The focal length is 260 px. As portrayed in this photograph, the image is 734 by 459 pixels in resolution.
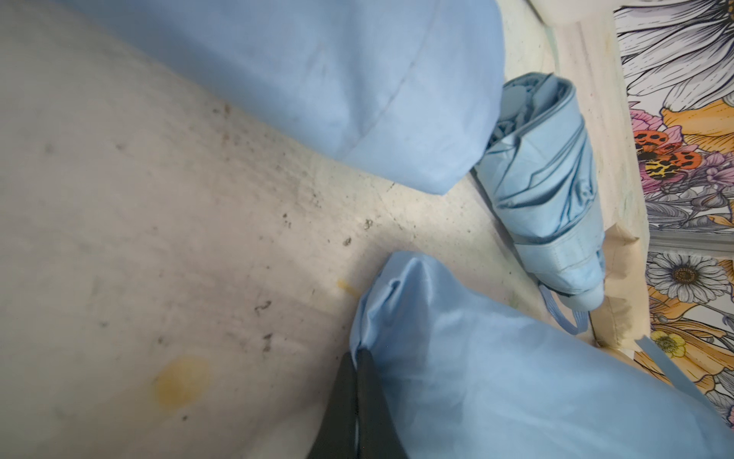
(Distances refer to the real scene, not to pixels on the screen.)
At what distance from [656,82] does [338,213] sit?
0.601 meters

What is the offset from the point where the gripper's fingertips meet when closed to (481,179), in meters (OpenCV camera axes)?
(0.063, -0.071, 0.036)

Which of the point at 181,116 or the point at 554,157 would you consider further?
the point at 554,157

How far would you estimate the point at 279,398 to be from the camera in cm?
8.2

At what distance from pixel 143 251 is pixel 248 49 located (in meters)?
0.050

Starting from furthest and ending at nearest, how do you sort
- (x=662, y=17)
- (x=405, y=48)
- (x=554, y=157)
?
(x=662, y=17) → (x=554, y=157) → (x=405, y=48)

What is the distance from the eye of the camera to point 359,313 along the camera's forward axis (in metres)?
0.096

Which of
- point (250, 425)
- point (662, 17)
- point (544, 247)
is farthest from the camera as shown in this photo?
point (662, 17)

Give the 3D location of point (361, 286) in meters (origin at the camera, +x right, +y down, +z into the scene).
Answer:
(0.001, 0.023, 0.100)

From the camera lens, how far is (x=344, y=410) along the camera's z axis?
67 millimetres

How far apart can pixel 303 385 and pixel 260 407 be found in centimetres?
1.4

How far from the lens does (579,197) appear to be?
0.125m

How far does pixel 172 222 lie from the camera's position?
6.4 centimetres

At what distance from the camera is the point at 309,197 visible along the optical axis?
8.6cm

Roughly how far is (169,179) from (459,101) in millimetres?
78

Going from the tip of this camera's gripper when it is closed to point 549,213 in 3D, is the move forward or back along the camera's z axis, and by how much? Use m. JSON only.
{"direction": "forward", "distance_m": 0.030}

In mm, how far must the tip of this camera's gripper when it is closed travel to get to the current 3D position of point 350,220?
51

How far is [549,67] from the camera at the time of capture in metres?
0.206

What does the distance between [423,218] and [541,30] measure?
18.7 centimetres

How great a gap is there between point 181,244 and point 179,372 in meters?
0.031

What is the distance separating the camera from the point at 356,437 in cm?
6.8

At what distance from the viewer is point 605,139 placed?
327mm

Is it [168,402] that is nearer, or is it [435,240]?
[168,402]

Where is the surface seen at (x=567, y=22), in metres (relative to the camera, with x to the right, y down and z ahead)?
(0.148, -0.133, 0.182)

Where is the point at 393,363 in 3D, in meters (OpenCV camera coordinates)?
(0.012, 0.045, 0.087)

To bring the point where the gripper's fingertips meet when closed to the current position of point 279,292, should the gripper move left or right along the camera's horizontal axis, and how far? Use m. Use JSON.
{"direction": "left", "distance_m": 0.025}

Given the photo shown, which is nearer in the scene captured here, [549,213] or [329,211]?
[329,211]
